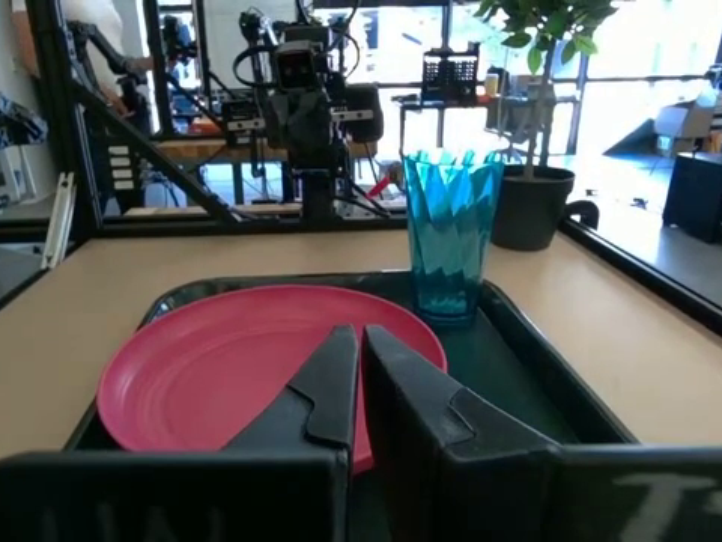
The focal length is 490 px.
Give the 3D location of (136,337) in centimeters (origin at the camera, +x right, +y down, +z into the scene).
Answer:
(-18.4, 5.5, 38.2)

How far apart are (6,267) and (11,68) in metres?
1.478

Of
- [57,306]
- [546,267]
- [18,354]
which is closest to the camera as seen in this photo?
[18,354]

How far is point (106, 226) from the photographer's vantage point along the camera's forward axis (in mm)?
771

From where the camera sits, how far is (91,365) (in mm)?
422

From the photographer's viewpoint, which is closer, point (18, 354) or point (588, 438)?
point (588, 438)

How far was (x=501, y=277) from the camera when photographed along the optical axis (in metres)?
0.616

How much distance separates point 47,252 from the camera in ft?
2.174

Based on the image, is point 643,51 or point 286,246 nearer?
point 286,246

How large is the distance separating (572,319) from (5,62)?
4287mm

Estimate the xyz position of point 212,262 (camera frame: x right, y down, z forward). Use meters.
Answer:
(-0.208, -0.012, 0.666)

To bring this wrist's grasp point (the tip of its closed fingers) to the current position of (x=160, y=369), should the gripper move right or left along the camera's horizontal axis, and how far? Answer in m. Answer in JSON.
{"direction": "left", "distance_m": 0.164}

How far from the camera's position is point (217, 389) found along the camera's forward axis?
1.228 ft

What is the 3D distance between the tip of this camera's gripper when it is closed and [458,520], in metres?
0.057

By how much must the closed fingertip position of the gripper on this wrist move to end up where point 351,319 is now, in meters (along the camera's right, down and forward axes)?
(-0.011, 0.026, 0.337)

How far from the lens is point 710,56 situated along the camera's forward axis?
5.032m

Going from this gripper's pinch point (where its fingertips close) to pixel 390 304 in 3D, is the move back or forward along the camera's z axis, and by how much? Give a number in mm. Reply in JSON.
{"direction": "forward", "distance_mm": 318}

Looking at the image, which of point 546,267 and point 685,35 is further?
point 685,35

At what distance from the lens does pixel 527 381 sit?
403 mm

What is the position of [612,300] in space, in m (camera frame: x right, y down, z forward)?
(0.276, 0.032, 0.557)

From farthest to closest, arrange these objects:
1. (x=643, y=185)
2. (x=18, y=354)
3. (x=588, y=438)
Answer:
(x=643, y=185)
(x=18, y=354)
(x=588, y=438)

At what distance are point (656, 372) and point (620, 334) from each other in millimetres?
64

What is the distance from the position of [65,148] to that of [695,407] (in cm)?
82.0

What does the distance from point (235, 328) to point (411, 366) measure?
15.17 inches

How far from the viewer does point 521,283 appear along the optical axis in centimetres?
60.1

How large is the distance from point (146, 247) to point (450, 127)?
15.438ft

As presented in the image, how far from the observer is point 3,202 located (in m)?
2.949
